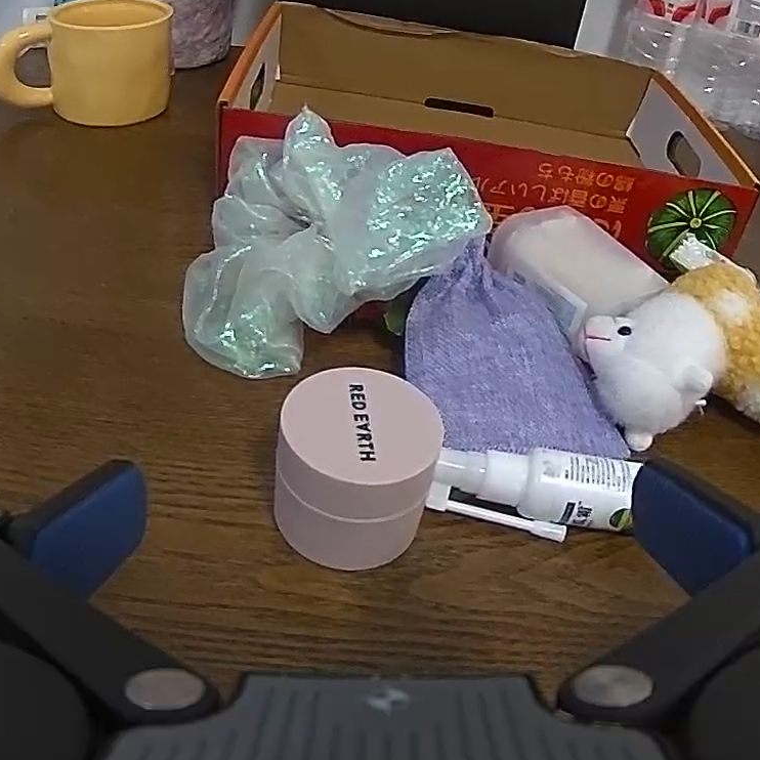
1. What's the depth to the pink jar located at (357, 466), in millimeters?
236
2. How long do you think the pink jar located at (357, 466) is, in millimeters?
72
3. What's the actual width across the pink jar located at (357, 466), in millimeters?
52
